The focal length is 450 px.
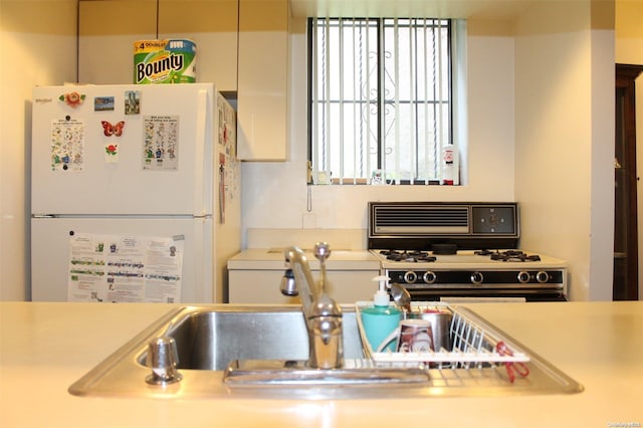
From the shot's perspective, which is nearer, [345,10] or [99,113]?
[99,113]

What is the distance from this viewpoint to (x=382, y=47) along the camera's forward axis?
120 inches

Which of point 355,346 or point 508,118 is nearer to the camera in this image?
point 355,346

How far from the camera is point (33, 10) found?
2197 mm

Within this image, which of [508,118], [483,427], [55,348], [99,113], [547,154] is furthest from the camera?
[508,118]

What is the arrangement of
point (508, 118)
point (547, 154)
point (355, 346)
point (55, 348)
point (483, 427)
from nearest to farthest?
point (483, 427) → point (55, 348) → point (355, 346) → point (547, 154) → point (508, 118)

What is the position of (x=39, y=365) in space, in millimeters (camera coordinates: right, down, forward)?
(-488, 262, 783)

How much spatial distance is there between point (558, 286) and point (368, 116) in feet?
5.08

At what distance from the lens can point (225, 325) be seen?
117cm

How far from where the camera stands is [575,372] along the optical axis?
0.74 meters

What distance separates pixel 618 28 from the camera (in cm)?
278

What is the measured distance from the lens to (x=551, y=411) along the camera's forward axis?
604mm

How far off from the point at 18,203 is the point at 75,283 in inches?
18.6

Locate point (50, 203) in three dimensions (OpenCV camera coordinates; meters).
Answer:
(-1.24, -0.05, 2.07)

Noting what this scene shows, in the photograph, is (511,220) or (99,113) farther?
(511,220)

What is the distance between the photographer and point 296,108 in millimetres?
2932

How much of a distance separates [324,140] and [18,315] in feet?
7.15

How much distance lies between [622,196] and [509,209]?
601 mm

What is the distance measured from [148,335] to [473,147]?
2.55 m

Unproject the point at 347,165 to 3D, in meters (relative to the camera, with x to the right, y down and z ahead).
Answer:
(0.17, -0.33, 3.03)

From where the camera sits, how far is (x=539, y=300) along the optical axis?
2.24 m

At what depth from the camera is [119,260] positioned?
2.03 m

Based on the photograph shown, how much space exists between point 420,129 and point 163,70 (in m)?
1.66
